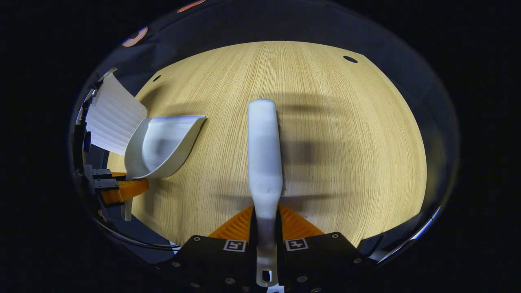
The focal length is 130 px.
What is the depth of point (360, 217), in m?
0.12
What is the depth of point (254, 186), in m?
0.11
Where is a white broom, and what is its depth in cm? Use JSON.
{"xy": [264, 150], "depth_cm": 11.7}
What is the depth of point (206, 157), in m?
0.18
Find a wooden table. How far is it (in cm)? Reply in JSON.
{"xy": [346, 142], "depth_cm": 15.4}
